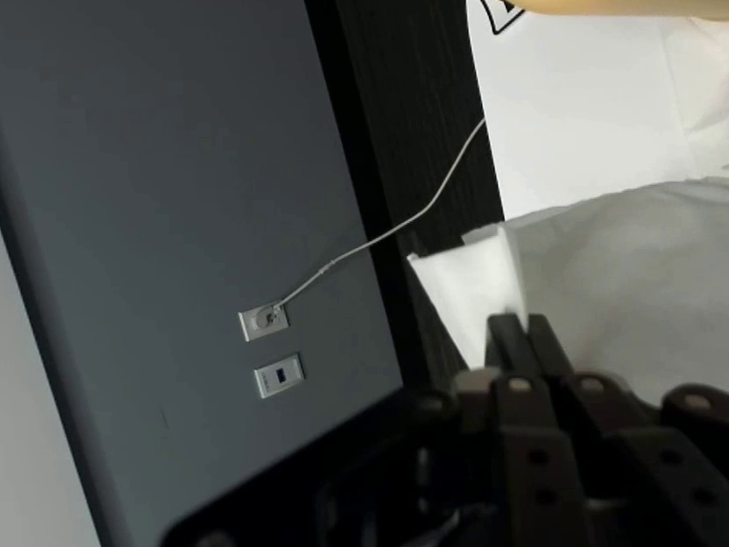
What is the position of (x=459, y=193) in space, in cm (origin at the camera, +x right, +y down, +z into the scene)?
(22.7, -19.0, 152.1)

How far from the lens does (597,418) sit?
0.113 meters

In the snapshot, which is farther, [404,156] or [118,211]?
[404,156]

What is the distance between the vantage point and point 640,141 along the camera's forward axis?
0.397 metres

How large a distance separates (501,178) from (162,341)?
108.2 cm

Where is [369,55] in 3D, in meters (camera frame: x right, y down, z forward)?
(0.014, -0.558, 1.659)

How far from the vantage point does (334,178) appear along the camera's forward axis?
5.447 ft

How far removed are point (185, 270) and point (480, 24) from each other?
1096mm

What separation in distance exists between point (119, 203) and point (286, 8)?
0.665 metres

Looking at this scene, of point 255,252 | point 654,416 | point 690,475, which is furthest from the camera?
point 255,252

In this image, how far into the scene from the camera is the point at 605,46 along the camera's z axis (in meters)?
0.400

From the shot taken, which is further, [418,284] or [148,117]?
[418,284]

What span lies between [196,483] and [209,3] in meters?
1.093

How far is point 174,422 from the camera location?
1.404 metres

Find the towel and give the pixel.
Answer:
(709, 276)

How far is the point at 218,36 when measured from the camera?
153.2 cm

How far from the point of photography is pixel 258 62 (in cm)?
157.6

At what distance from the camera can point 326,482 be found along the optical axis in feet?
0.320
